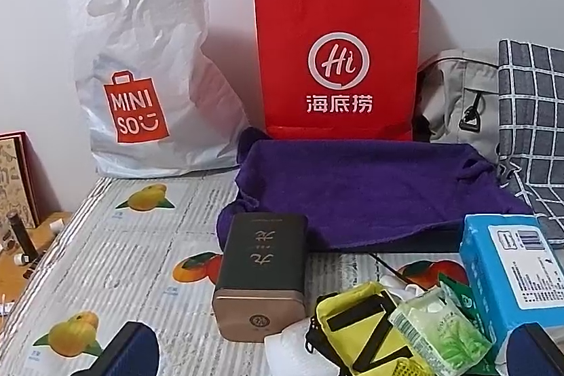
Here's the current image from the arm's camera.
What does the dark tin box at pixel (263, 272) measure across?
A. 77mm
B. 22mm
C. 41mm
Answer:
A
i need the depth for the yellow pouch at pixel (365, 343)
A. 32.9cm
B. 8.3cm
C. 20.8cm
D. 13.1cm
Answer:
A
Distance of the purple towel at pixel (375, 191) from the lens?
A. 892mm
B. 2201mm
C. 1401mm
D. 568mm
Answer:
D
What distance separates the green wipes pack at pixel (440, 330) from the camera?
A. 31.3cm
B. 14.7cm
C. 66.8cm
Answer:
A
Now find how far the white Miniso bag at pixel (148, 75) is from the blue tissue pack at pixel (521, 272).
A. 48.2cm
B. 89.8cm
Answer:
A
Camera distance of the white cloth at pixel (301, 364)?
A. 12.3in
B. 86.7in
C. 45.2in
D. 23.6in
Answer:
A
